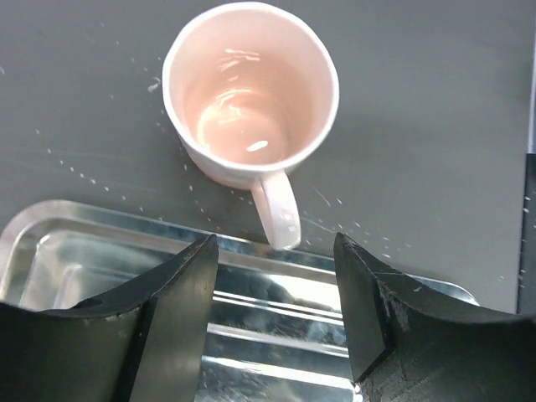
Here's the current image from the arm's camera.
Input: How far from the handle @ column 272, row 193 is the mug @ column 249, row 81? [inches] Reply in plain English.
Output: Straight line: 4 inches.
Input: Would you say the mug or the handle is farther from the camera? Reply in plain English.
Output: The mug is further away.
